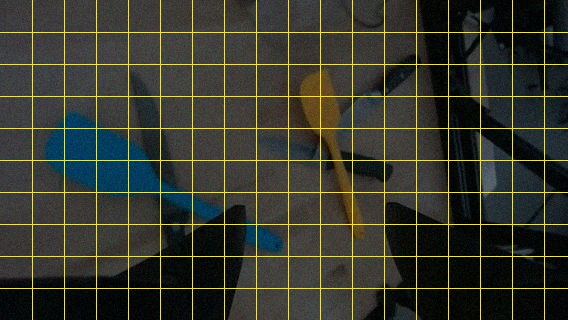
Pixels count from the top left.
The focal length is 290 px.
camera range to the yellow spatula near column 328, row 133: 29.5 cm
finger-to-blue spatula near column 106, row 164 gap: 15.8 cm
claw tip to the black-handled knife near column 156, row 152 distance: 15.9 cm
